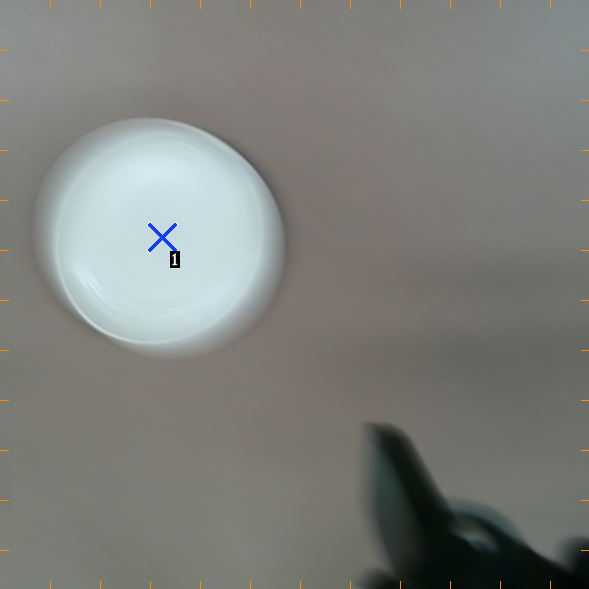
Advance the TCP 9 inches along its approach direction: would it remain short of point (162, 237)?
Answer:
yes
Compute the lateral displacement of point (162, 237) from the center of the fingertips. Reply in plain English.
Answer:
In the left-right direction, point (162, 237) is displaced from the claw by 1.9 inches to the left.
